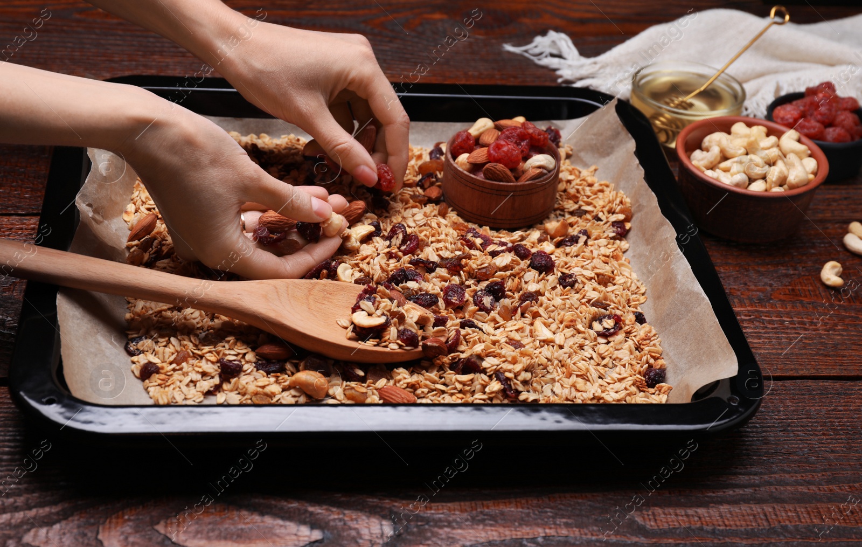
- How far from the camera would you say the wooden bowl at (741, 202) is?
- 66.0 centimeters or so.
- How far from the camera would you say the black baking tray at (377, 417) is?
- 49.5 centimeters or so.
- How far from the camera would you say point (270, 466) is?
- 51.7 centimeters or so.
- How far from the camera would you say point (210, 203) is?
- 54.5 centimeters or so.
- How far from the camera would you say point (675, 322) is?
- 59.3 centimeters or so.
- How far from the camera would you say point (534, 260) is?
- 63.4 centimeters or so.
